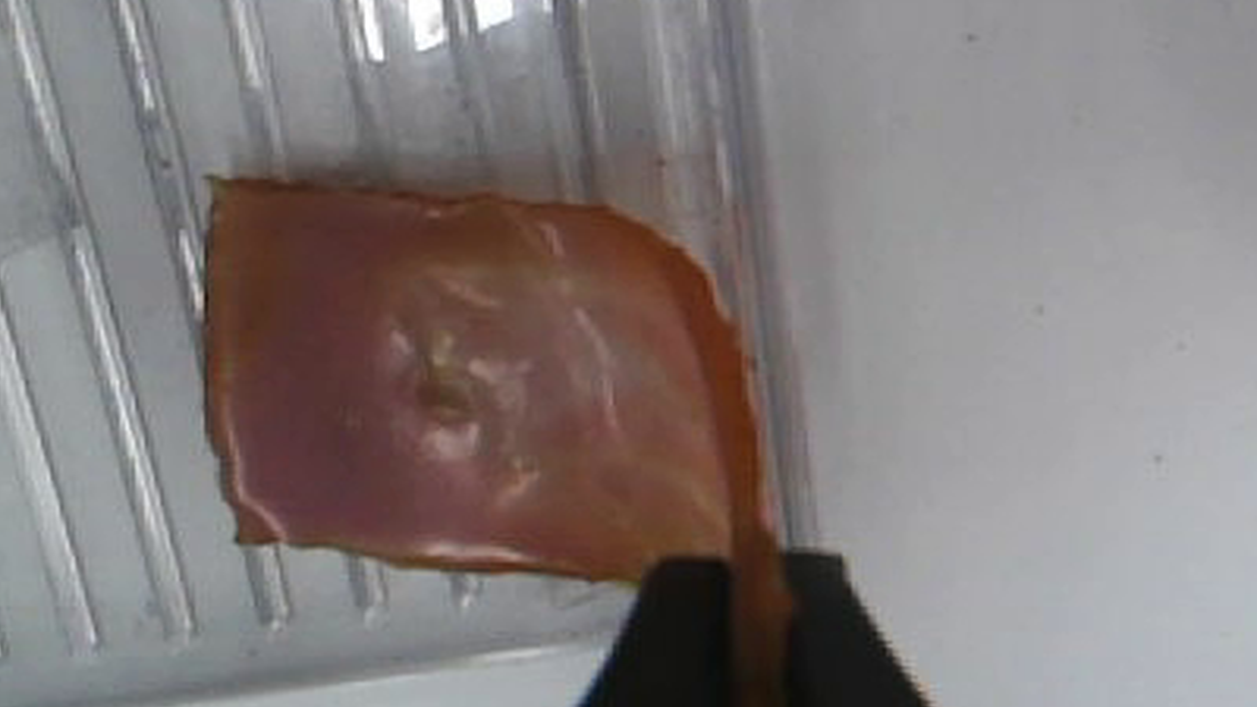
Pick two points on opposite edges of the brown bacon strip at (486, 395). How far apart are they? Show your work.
True size: about 4.0 cm
Edge pixels: (474, 569), (500, 199)
Size in pixels = sqrt((500 - 474)^2 + (569 - 199)^2) = 371 px
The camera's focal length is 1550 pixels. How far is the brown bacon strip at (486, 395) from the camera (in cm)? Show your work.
Distance = focal length * true size / size in pixels = 1550 * 4.0 / 371 = 16.7 cm
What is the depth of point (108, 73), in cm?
16.1
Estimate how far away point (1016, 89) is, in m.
0.167
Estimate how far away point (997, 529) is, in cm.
18.3
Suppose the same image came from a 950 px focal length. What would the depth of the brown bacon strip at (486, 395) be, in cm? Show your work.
Distance = focal length * true size / size in pixels = 950 * 4.0 / 371 = 10.2 cm
